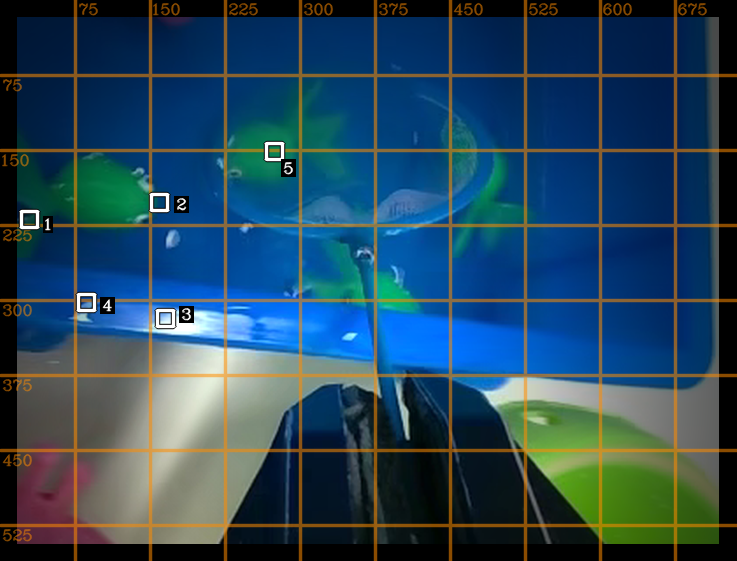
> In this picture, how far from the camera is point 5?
Around 7.0 inches.
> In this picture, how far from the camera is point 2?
Around 7.0 inches.
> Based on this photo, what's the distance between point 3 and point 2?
Around 2.7 inches.
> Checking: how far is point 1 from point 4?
Around 2.4 inches.
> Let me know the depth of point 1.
Around 6.2 inches.
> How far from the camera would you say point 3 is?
Around 4.6 inches.
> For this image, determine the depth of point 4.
Around 4.4 inches.
